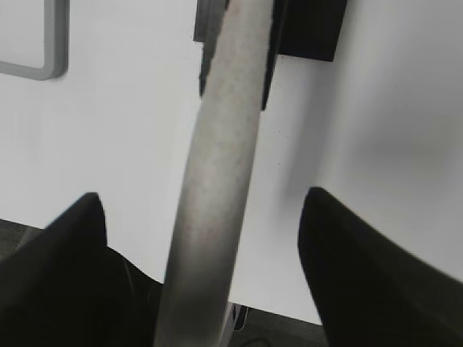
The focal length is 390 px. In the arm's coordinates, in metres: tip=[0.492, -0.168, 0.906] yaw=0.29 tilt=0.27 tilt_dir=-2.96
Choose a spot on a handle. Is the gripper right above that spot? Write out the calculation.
Handle: pixel (226, 145)
Spot straight below the gripper: (203, 221)
Gap right in the image: about 0.010 m
Gap up in the image: about 0.033 m
Image right, in the arm's axes = (cos(yaw), sin(yaw)) = (cos(0.29), sin(0.29)) = (0.958, 0.286)
Image up, in the arm's axes = (-sin(yaw), cos(yaw)) = (-0.286, 0.958)
Move = gap right * image right + gap up * image up = 0.010 * (0.958, 0.286) + 0.033 * (-0.286, 0.958) = (0.000, 0.034) m
New position = tip + move = (0.492, -0.168) + (0.000, 0.034) = (0.492, -0.134) m
Length of the move = sqrt(0.000^2 + 0.034^2) = 0.034 m
Lined up (within 0.02 m)? 0.034 >= 0.02, so no
